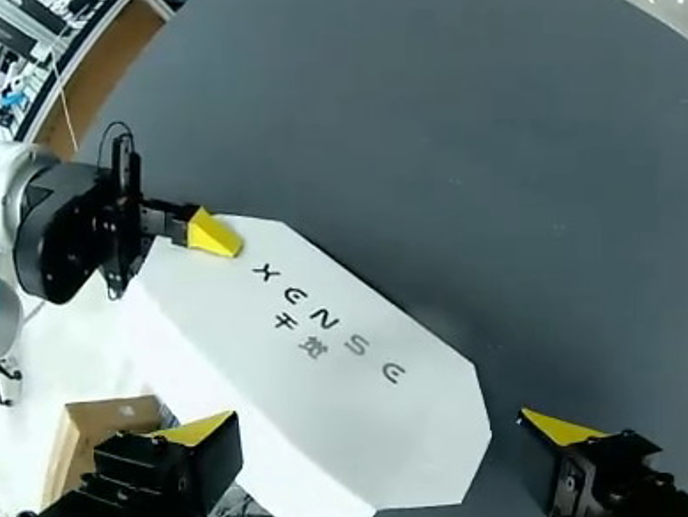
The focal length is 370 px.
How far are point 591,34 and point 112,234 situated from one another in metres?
0.507

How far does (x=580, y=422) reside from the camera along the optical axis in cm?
23.6

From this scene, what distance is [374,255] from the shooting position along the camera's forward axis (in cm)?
32.1

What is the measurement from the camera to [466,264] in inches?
11.63

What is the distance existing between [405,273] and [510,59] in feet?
0.835

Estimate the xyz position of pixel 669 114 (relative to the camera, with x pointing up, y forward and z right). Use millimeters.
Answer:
(164, 257, 332)

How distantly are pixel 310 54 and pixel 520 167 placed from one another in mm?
278

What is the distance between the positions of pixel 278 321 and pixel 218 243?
6.8 cm

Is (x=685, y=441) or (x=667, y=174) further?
(x=667, y=174)

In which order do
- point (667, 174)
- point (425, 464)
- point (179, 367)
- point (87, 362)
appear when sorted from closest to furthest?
point (425, 464) < point (179, 367) < point (667, 174) < point (87, 362)

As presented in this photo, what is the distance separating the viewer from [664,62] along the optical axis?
26.6cm

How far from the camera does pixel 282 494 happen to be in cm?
14.7

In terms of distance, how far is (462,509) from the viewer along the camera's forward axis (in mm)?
247

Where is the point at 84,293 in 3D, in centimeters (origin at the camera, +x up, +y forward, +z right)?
(-14.3, 158.0, -134.9)

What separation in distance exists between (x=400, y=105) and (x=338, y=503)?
0.339 meters

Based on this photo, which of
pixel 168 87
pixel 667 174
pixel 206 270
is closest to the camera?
pixel 206 270

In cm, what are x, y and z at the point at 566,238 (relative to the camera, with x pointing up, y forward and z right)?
(2.0, 27.3, 18.5)

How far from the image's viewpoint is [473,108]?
0.324 meters

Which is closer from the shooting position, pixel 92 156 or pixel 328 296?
pixel 328 296

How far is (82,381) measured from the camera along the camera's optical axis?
1.483m

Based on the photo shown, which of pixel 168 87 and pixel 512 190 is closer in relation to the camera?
pixel 512 190

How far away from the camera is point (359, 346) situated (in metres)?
0.213

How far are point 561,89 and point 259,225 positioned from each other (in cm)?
31.6
